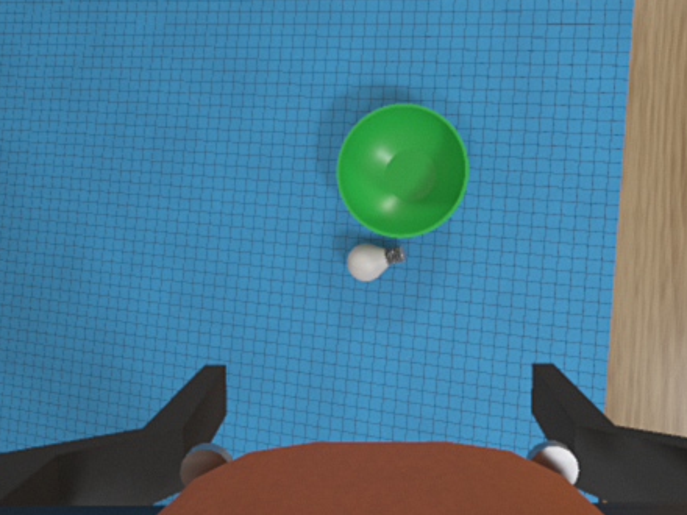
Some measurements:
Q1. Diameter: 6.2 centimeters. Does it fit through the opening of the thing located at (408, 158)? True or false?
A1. True

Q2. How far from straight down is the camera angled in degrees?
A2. 18

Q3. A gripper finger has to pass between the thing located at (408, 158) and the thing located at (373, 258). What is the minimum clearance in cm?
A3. 1.1

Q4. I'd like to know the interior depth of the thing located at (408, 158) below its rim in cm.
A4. 3.6

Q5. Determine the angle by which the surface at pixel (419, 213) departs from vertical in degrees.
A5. 53

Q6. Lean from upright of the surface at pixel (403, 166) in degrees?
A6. 90

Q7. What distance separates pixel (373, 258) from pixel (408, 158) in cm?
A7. 8.6

